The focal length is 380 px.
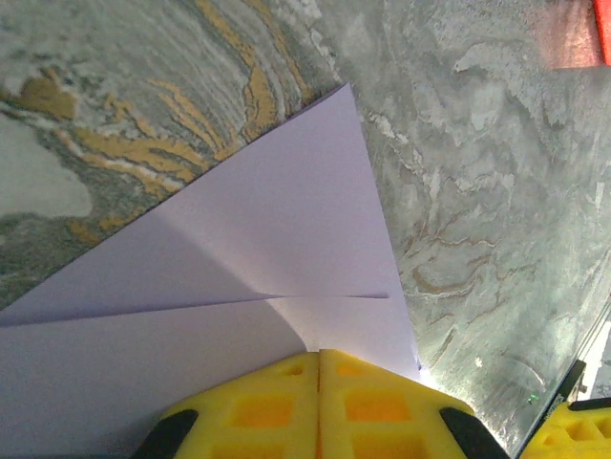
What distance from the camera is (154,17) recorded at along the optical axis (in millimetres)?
51

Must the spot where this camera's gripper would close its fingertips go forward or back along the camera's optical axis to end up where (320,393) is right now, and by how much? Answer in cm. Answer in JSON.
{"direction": "back", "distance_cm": 2.5}

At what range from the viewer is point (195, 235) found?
0.062 m

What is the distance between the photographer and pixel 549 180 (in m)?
0.192

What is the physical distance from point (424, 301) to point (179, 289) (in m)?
0.090

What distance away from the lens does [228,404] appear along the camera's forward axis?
0.217 feet

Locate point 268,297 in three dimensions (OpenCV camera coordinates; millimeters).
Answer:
(-8, 14, 76)

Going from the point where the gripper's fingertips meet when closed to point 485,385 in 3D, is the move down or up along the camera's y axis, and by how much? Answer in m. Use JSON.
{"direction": "down", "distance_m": 0.050}

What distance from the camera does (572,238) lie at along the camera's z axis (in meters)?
0.262

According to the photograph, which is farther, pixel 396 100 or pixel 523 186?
pixel 523 186

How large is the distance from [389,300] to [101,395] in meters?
0.077

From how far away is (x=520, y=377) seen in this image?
25.7 cm

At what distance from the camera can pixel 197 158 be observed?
60 millimetres

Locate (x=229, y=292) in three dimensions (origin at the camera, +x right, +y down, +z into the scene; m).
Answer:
(-0.015, 0.011, 0.069)

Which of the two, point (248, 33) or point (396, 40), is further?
point (396, 40)

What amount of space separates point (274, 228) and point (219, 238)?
0.012 m

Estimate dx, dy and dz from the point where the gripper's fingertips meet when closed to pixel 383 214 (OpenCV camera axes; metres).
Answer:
(0.018, -0.039, 0.006)

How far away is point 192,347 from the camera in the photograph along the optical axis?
0.217 ft

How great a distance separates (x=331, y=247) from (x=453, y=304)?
0.082 m

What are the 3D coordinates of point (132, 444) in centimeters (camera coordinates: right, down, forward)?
(-3.0, 3.6, 6.3)

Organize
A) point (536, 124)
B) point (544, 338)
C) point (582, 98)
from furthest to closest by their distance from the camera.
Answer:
point (544, 338) → point (582, 98) → point (536, 124)

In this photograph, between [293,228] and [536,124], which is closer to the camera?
[293,228]

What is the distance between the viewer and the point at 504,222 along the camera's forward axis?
162 mm

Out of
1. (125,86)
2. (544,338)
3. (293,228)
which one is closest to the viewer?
(125,86)

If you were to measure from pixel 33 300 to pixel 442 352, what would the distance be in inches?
5.51

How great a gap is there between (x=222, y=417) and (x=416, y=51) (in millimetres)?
91

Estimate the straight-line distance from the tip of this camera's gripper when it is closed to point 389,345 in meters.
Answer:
0.034
